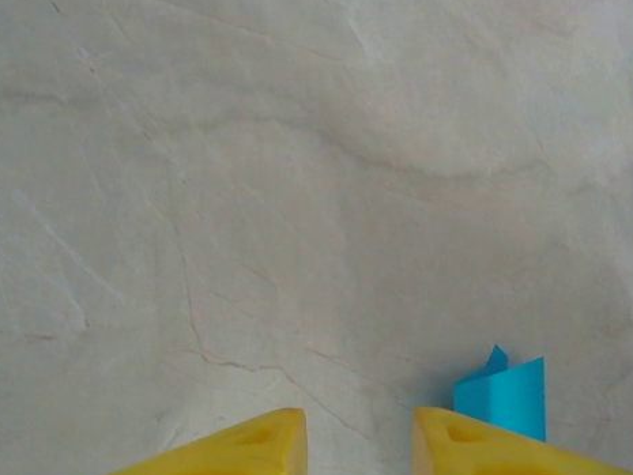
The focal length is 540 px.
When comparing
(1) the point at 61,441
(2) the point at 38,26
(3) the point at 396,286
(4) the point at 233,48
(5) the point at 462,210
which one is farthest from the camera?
(5) the point at 462,210

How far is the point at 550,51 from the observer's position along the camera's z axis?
1.352 feet

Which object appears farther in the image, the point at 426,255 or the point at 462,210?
the point at 462,210

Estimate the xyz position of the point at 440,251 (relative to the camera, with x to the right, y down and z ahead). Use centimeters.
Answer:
(7.2, 0.8, 30.6)

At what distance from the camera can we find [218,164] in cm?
24.5

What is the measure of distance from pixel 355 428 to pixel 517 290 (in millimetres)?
149

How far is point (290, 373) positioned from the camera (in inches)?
9.60

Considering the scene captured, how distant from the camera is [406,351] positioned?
0.28 m

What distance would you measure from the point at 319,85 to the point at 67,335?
6.67 inches

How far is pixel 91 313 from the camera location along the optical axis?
20.6cm

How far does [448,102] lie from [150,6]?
7.23 inches

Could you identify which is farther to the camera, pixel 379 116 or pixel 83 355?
pixel 379 116

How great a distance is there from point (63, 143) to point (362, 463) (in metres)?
0.19

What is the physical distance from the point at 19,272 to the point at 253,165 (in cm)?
10.6

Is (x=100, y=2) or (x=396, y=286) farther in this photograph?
(x=396, y=286)

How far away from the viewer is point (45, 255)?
202mm

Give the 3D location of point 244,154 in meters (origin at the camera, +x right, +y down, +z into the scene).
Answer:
(-0.033, -0.039, 0.252)

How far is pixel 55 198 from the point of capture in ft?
0.68

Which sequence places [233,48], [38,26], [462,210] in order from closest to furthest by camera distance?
1. [38,26]
2. [233,48]
3. [462,210]

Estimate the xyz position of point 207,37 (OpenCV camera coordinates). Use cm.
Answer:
(-5.1, -9.4, 25.3)

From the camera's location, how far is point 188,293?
227 millimetres

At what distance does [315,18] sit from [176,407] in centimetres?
20.8

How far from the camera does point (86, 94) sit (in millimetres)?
220
